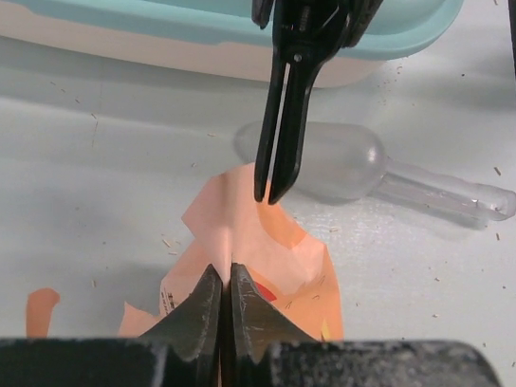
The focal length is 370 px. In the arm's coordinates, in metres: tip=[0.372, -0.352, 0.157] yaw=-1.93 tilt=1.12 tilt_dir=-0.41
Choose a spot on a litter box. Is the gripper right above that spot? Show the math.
Litter box: pixel (199, 30)
Where the gripper would land: (226, 263)
Offset right in the image ≈ -0.012 m
Offset up in the image ≈ 0.156 m
Image right, in the arm's axes = (cos(yaw), sin(yaw)) = (cos(-1.93), sin(-1.93)) = (-0.352, -0.936)
Image up, in the arm's axes = (-sin(yaw), cos(yaw)) = (0.936, -0.352)
Move = offset right × image right + offset up × image up = -0.012 × (-0.352, -0.936) + 0.156 × (0.936, -0.352) = (0.150, -0.044) m
Goal = tip + move = (0.372, -0.352) + (0.150, -0.044) = (0.522, -0.396) m
Length of the move = √(0.150² + (-0.044)²) = 0.156 m
Lined up (within 0.02 m)? 0.156 ≥ 0.02, so no
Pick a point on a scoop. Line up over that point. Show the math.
Scoop: pixel (346, 163)
Where the gripper would land: (226, 263)
Offset right in the image ≈ 0.106 m
Offset up in the image ≈ 0.095 m
Image right, in the arm's axes = (cos(yaw), sin(yaw)) = (cos(-1.93), sin(-1.93)) = (-0.352, -0.936)
Image up, in the arm's axes = (-sin(yaw), cos(yaw)) = (0.936, -0.352)
Move = offset right × image right + offset up × image up = 0.106 × (-0.352, -0.936) + 0.095 × (0.936, -0.352) = (0.052, -0.133) m
Goal = tip + move = (0.372, -0.352) + (0.052, -0.133) = (0.424, -0.485) m
Length of the move = √(0.052² + (-0.133)²) = 0.143 m
Lined up already (within 0.02 m)? 0.143 ≥ 0.02, so no
